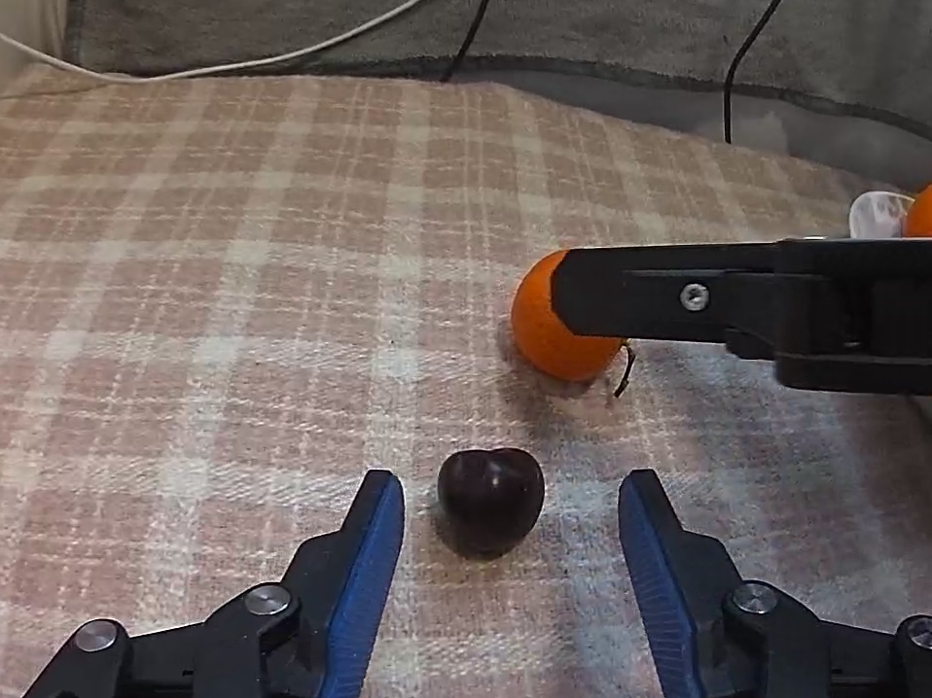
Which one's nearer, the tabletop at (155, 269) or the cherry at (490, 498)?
The cherry

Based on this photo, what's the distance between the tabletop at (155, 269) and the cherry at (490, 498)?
About 12.2 cm

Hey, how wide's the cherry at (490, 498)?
About 2.3 cm

